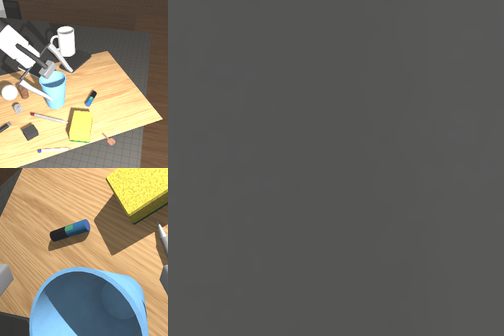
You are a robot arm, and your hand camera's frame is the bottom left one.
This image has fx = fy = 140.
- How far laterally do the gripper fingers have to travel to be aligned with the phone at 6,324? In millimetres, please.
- 165 mm to the left
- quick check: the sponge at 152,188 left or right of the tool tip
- Right
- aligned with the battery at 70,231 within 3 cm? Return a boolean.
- False
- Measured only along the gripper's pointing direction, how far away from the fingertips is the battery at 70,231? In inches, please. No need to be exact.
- Approx. 5 in
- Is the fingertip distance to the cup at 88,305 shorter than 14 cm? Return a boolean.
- True
